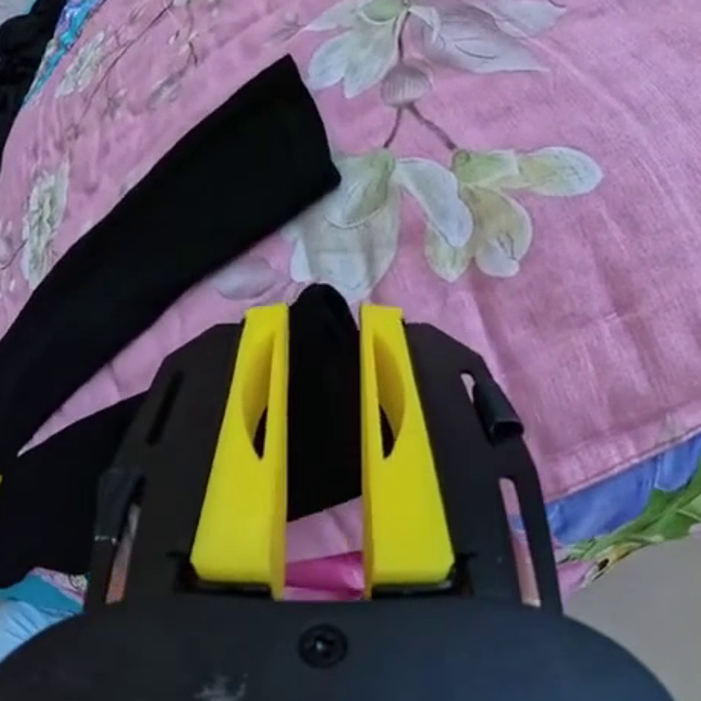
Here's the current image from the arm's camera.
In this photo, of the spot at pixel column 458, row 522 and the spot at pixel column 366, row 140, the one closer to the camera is the spot at pixel column 458, row 522.
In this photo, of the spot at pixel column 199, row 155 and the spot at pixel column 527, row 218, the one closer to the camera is the spot at pixel column 527, row 218.
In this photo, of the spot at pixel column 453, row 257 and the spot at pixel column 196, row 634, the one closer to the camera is the spot at pixel column 196, row 634.
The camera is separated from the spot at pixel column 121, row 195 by 32 cm.
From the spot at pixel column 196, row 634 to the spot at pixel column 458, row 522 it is 4 cm.
